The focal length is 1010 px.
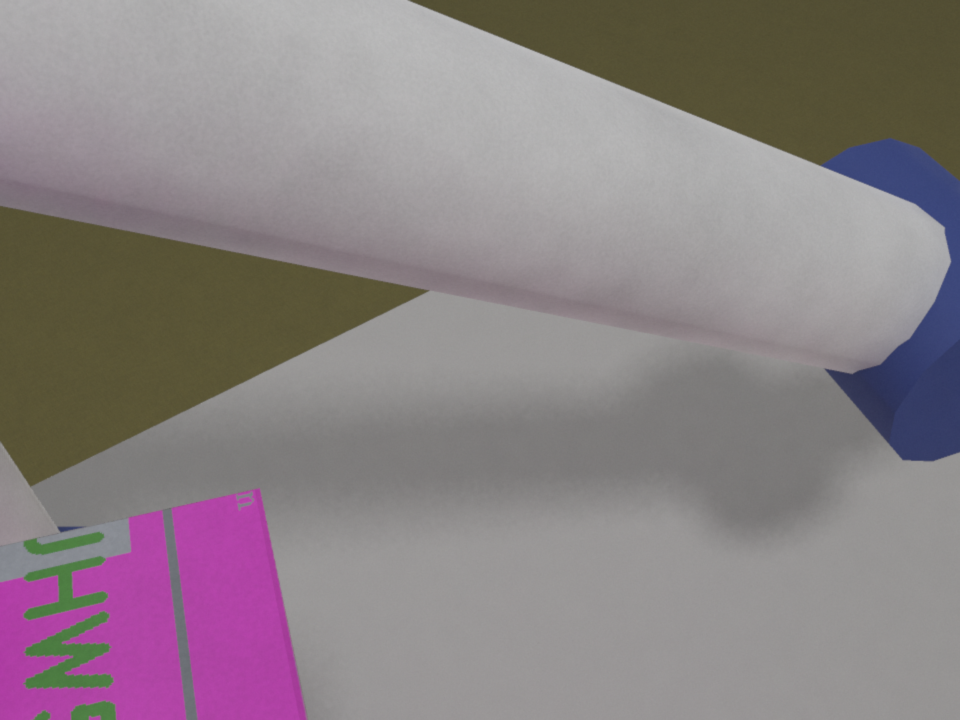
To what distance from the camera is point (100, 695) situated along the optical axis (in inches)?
5.06

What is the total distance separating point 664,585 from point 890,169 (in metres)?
0.237

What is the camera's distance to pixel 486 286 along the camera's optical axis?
0.724ft

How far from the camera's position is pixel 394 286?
6.044 ft

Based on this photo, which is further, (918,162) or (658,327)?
(918,162)

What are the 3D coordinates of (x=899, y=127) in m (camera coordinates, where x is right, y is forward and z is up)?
(0.937, 2.262, 0.519)

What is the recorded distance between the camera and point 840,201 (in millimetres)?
272

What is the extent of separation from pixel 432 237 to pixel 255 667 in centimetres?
9.6

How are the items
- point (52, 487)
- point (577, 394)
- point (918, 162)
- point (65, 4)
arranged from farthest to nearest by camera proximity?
point (577, 394)
point (52, 487)
point (918, 162)
point (65, 4)

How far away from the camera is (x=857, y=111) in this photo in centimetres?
230.4

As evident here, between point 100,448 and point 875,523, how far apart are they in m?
1.309

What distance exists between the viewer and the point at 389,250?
0.654ft

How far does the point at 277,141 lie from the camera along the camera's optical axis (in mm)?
172

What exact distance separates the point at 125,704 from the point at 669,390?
0.476 m

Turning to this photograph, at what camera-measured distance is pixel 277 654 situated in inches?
5.24

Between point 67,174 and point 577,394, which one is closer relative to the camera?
point 67,174

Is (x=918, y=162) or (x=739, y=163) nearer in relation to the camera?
(x=739, y=163)

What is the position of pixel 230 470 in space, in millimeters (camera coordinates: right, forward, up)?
(-130, 529, -58)

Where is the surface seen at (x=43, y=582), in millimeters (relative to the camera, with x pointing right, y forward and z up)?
(-60, 140, -31)

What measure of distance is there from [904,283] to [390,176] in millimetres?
170

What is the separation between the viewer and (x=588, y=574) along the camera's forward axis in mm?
491

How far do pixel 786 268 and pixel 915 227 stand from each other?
2.58 inches

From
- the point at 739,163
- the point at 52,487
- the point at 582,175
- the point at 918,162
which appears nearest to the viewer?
the point at 582,175
